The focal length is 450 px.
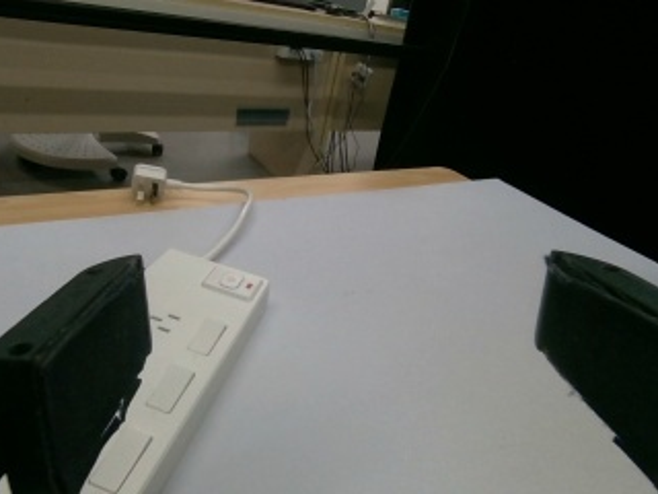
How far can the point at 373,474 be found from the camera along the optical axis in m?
0.245

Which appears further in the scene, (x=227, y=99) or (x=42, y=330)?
(x=227, y=99)

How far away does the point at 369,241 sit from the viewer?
469 millimetres

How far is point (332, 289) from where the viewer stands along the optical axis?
38.4 centimetres

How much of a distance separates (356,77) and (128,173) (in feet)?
3.203

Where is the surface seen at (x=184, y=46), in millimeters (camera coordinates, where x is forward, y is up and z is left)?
(1317, 608, 440)

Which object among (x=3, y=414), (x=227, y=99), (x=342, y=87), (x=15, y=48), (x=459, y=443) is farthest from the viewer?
(x=342, y=87)

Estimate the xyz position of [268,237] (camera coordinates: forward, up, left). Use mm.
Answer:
(436, 9, 60)

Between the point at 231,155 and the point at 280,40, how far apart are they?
3.348ft

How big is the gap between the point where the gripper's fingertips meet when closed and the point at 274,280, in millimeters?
268

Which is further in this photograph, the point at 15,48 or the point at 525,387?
the point at 15,48

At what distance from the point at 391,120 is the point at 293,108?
0.362 meters

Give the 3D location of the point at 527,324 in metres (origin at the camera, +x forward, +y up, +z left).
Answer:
(0.402, -0.067, -0.172)

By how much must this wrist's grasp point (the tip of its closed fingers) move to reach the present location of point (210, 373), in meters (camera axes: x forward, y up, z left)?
(0.134, -0.064, 0.068)

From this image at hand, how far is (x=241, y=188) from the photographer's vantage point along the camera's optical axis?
0.502 metres

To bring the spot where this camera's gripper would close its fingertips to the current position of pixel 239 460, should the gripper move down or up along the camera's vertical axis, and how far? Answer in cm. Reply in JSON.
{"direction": "down", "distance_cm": 10.6}

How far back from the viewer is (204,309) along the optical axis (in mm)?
291

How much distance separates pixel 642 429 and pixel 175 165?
2.028 metres

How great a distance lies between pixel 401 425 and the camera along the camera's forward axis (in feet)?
0.914

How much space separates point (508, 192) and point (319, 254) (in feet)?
1.298

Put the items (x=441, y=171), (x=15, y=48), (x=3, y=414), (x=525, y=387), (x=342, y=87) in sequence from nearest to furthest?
1. (x=3, y=414)
2. (x=525, y=387)
3. (x=441, y=171)
4. (x=15, y=48)
5. (x=342, y=87)

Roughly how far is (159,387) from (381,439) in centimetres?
13.1

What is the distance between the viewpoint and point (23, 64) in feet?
3.682

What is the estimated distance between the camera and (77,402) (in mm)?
65

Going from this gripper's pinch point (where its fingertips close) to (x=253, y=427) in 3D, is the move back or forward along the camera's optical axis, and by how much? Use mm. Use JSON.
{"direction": "forward", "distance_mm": 138}

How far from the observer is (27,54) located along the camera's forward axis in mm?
1113

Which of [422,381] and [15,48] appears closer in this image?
[422,381]
